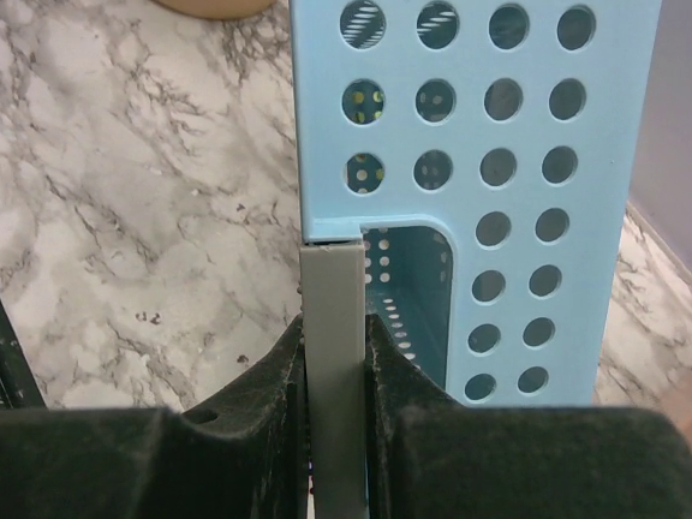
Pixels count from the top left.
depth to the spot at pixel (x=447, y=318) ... 0.11 meters.
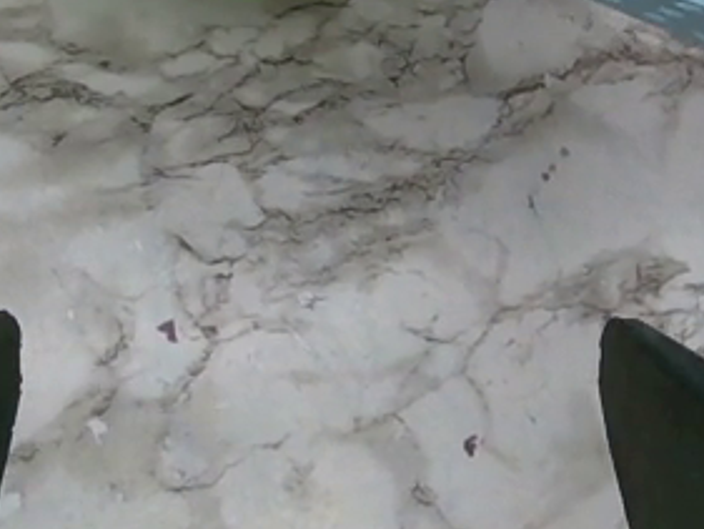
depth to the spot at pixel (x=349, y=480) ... 0.42 meters.
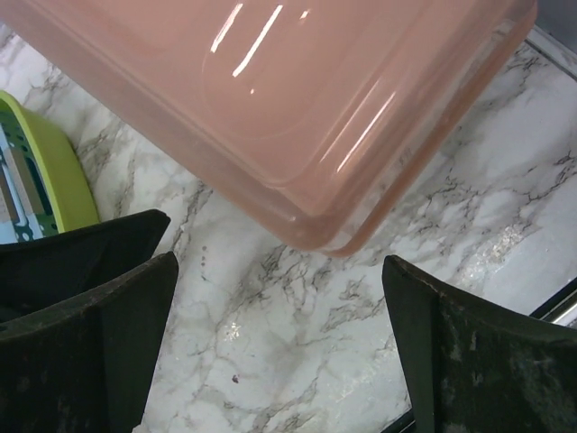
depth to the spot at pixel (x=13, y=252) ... 0.16 meters.
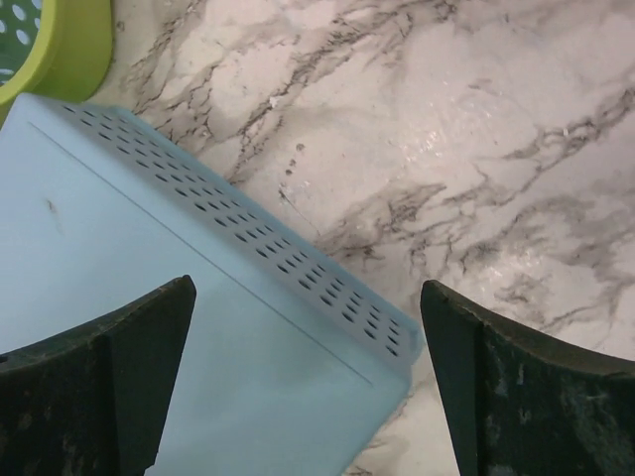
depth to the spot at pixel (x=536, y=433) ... 0.07 meters.
